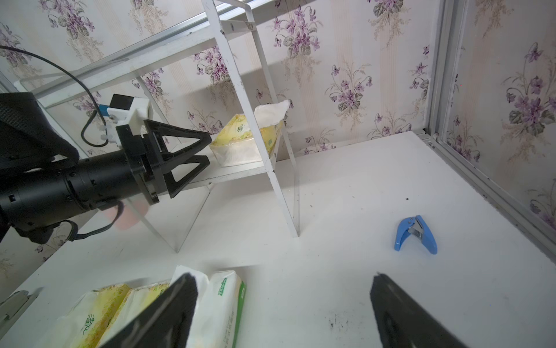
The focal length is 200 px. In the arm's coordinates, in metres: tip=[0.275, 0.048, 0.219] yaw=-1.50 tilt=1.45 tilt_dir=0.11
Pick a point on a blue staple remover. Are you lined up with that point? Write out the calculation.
Blue staple remover: pixel (408, 227)
Spot straight below the gripper: below the image
Offset right in the image: about 0.151 m
Offset up in the image: about 0.164 m
Image right, in the arm's axes = (cos(yaw), sin(yaw)) = (cos(-1.50), sin(-1.50)) = (0.071, -0.997)
Image up, in the arm's axes = (-sin(yaw), cos(yaw)) = (0.997, 0.071)
Move = offset right * image right + offset up * image up = 0.151 * (0.071, -0.997) + 0.164 * (0.997, 0.071) = (0.174, -0.139) m
New position = tip + move = (0.275, 0.048) + (0.174, -0.139) = (0.449, -0.091) m
Distance to move = sqrt(0.174^2 + (-0.139)^2) = 0.223 m
Lined up (within 0.02 m)? 0.223 >= 0.02, so no
